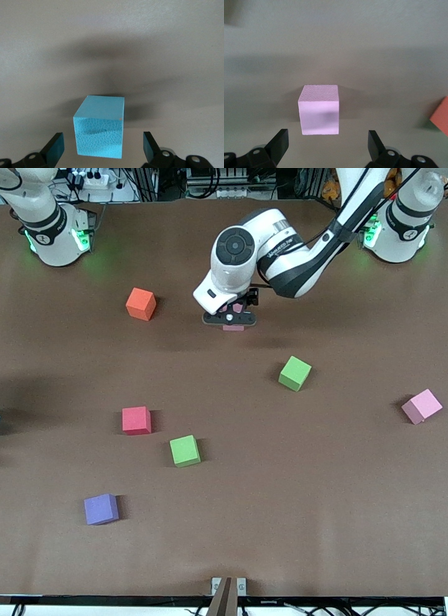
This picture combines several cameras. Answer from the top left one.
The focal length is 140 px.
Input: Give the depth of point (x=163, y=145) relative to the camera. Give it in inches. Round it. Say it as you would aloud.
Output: nine inches
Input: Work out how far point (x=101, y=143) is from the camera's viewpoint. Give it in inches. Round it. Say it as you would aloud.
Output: seven inches
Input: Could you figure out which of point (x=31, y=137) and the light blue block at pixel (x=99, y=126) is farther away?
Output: point (x=31, y=137)
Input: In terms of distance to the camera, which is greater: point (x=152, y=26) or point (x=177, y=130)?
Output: point (x=177, y=130)
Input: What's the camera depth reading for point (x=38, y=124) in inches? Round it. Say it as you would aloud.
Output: ten inches
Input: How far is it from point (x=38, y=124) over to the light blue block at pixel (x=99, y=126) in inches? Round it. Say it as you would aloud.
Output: six inches
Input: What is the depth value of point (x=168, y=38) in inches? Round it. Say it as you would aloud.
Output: seven inches
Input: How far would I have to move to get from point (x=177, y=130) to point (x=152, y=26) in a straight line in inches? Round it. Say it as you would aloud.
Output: six inches
